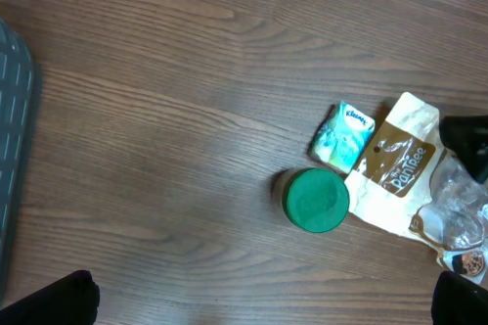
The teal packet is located 31.4 cm from the end effector's fingertips.
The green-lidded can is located 22.9 cm from the end effector's fingertips.
